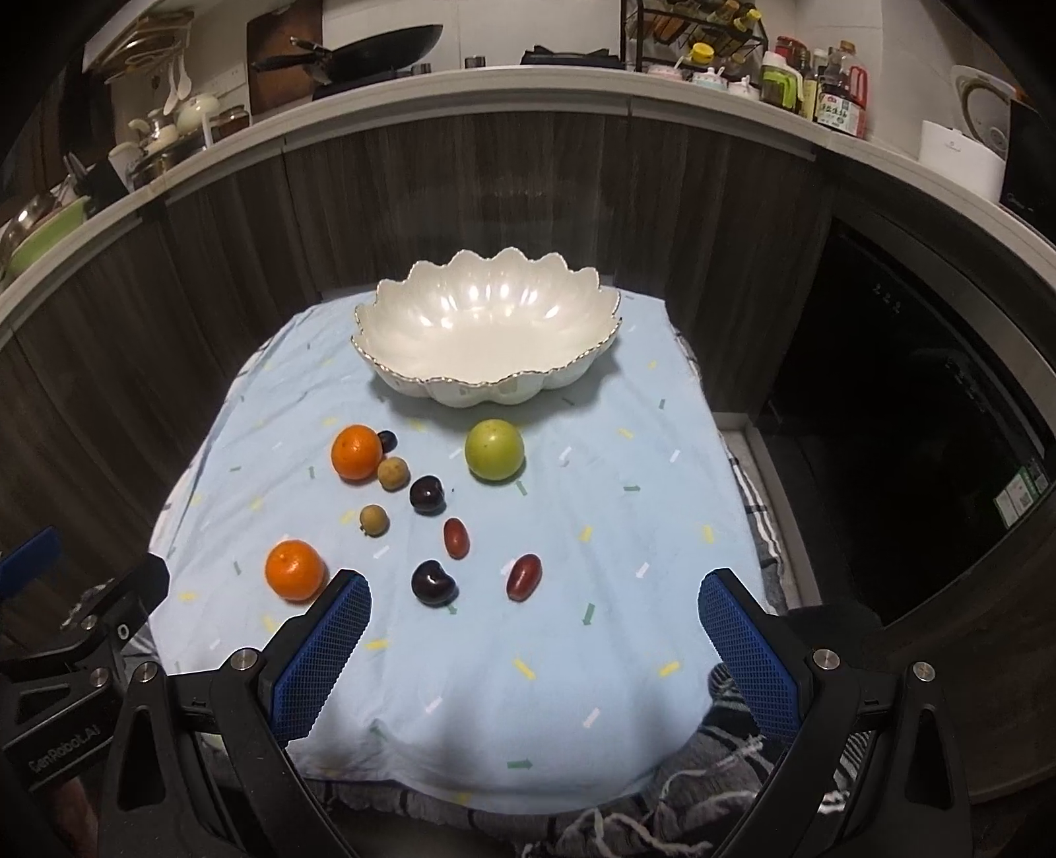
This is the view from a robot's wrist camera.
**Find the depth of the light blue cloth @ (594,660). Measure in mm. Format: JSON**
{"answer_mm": 233}

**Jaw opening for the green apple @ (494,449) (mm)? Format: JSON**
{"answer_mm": 47}

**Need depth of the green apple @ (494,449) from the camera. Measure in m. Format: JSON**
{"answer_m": 0.310}

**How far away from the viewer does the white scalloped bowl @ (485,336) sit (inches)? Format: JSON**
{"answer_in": 18.4}

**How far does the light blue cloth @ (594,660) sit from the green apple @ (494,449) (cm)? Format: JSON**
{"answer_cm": 16.9}

